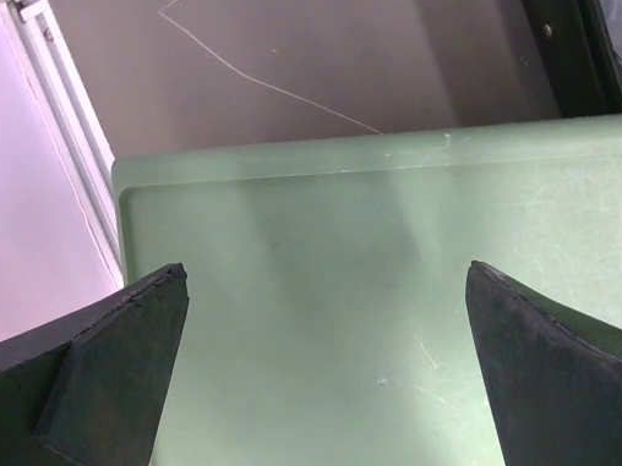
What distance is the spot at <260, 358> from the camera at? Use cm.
Its depth is about 18.8 cm.
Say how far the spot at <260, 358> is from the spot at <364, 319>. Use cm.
4.3 cm
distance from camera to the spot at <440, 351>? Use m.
Depth: 0.183 m.
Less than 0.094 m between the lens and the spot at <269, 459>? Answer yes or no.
No
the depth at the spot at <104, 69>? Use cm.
40.4 cm from the camera.
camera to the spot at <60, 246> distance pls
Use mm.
The depth is 444 mm.
